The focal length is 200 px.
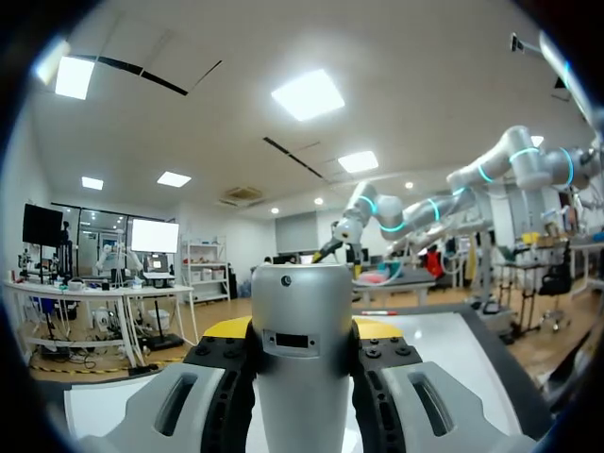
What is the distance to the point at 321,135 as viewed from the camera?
2.56 metres

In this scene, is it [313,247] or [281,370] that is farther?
[313,247]

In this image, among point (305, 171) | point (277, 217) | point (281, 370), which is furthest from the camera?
point (277, 217)

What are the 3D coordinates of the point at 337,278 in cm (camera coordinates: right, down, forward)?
(1.3, 2.0, 8.4)

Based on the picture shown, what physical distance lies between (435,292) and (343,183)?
3.25 m

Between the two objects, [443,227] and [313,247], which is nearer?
[443,227]

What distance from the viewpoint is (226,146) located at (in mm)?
2571

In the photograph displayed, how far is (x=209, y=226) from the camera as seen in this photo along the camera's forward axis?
16.397 feet

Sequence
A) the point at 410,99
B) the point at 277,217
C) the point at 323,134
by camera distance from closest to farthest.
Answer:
1. the point at 410,99
2. the point at 323,134
3. the point at 277,217

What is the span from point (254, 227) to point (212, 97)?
471.5 cm

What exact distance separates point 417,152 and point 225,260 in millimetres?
5169

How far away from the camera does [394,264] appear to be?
1.86 metres

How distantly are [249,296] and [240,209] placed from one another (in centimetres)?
255.1

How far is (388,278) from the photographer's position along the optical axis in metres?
1.77

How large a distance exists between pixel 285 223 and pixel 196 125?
14.503ft

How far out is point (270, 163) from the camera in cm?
325.1

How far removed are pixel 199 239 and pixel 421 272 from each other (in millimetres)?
4907

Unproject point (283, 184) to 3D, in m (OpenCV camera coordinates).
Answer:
(-0.494, -1.047, 4.190)

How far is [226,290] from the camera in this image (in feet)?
16.18

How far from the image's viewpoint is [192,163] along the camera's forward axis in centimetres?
284.1

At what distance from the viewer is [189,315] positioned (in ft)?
10.04

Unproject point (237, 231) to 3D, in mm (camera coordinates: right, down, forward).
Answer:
(-2035, -47, 5641)

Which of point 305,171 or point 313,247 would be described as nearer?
point 305,171
